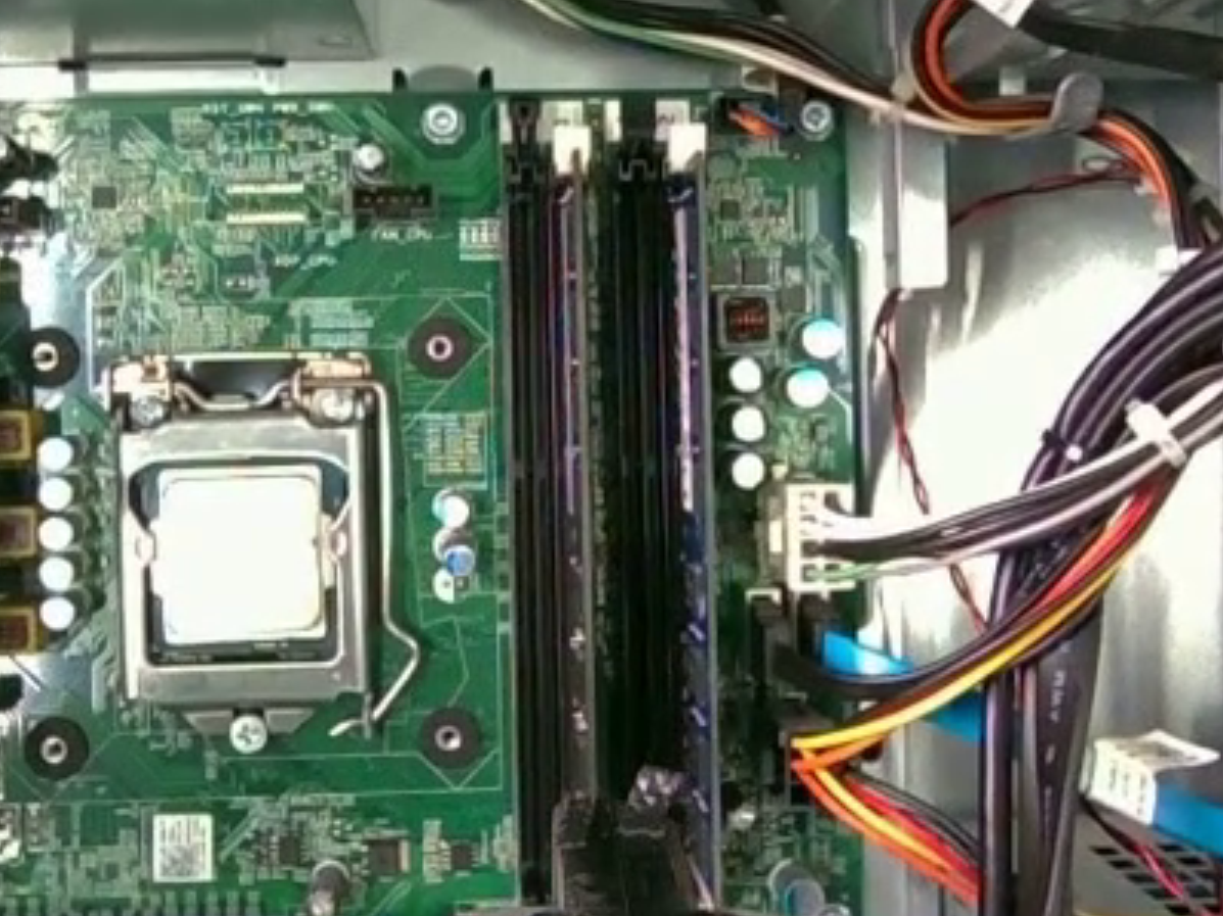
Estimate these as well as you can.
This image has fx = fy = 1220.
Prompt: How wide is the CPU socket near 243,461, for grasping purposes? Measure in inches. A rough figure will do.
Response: That'd be about 2 in.

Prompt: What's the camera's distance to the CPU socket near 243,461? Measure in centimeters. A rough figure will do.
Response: Roughly 23 cm from the viewpoint.

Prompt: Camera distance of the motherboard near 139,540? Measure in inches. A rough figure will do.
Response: 9 in or so.

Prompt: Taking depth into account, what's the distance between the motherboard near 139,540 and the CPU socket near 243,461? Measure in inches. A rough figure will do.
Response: approx 1 in

